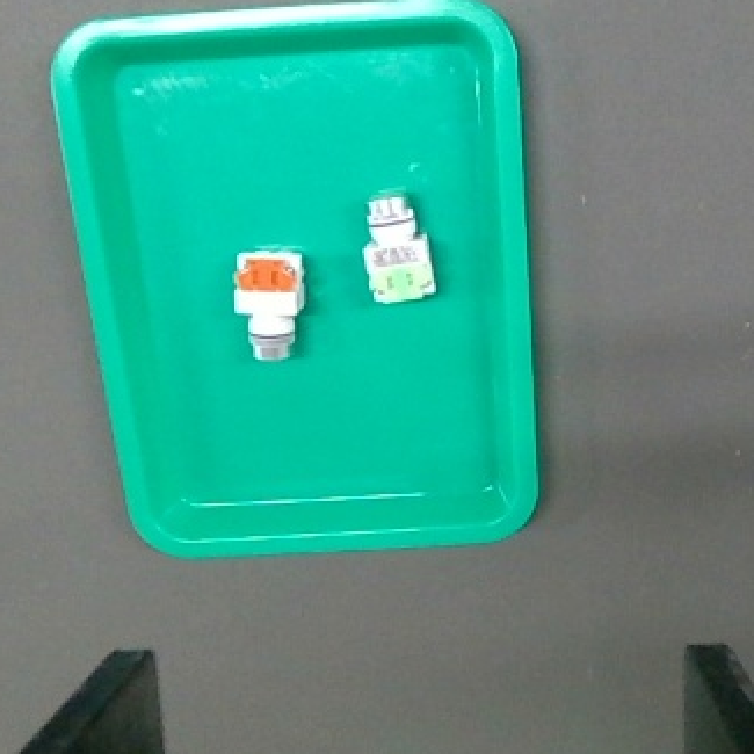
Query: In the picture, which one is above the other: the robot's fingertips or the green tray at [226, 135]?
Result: In the picture, the green tray at [226, 135] is above the robot's fingertips.
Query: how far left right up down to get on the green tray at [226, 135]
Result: Adjust 14.4 cm left and 16.8 cm up.
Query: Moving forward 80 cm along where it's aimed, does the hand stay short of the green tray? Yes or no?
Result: no
